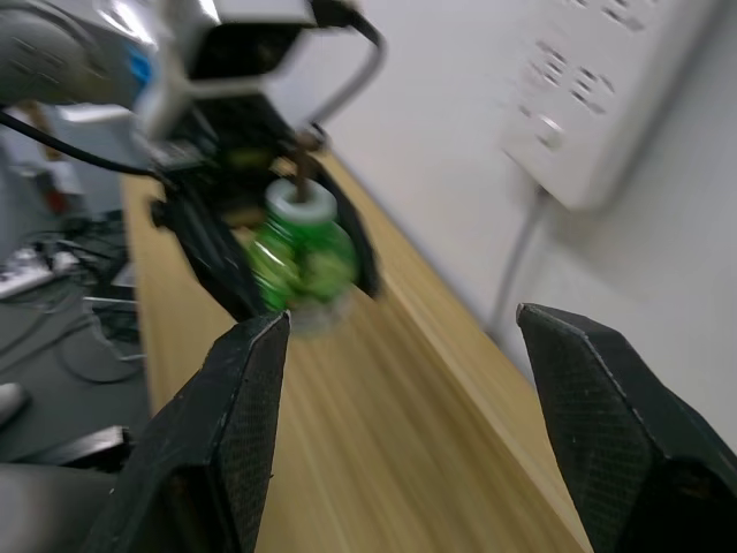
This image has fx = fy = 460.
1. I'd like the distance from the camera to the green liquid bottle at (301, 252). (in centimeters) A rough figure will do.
Maybe 16 centimeters.
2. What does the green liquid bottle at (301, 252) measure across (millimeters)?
37 millimeters
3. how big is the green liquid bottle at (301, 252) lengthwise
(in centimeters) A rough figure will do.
It measures roughly 6 centimeters.
